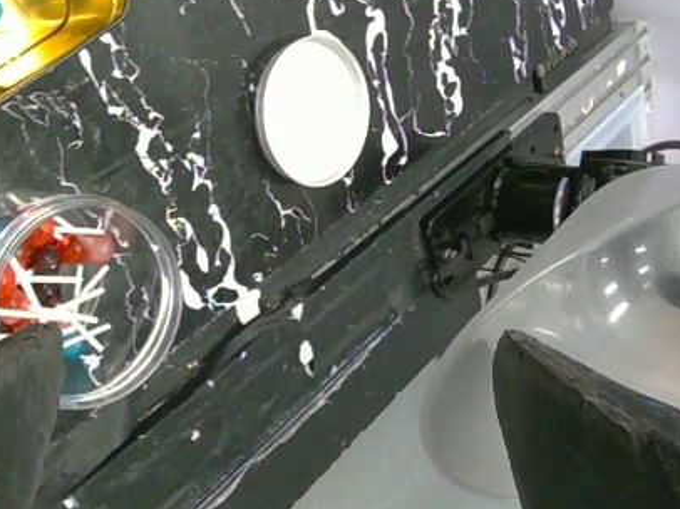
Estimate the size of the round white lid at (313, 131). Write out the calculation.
True size ~ 8.6 cm
Opposite edges: (313, 35), (313, 186)
Size in pixels = 186 - 35 = 151 px
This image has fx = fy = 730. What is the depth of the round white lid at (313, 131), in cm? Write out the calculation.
Depth = focal length * true size / size in pixels = 730 * 8.6 / 151 = 41.6 cm
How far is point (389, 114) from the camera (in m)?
0.48
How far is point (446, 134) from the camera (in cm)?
52.4
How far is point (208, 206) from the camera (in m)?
0.39
